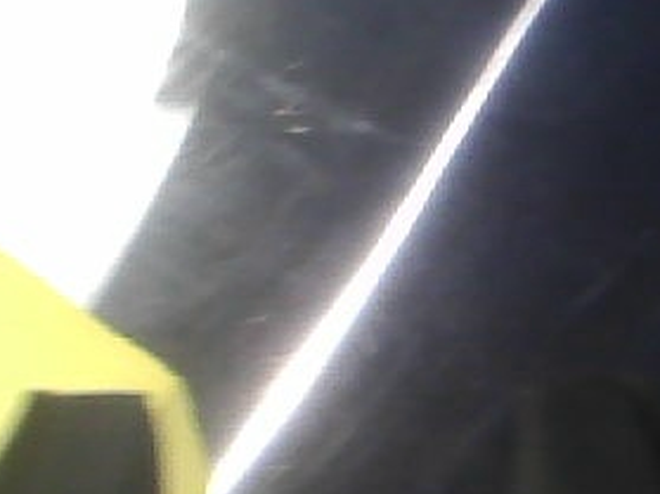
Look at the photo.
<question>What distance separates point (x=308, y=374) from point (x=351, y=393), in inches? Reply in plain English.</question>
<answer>In the real scene, point (x=308, y=374) and point (x=351, y=393) are separated by 0.5 in, point to point.</answer>
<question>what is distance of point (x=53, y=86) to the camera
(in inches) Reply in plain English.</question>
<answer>The camera sees point (x=53, y=86) at a depth of 13.4 in.</answer>
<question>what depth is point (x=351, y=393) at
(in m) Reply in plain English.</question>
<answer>Seen from the camera, point (x=351, y=393) lies at a depth of 0.291 m.</answer>
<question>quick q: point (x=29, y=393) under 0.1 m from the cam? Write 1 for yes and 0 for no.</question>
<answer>0</answer>
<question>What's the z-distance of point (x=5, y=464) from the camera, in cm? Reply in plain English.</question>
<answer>Looking through the camera, point (x=5, y=464) is about 9.4 cm away.</answer>
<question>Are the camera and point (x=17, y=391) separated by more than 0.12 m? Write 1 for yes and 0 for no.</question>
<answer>1</answer>
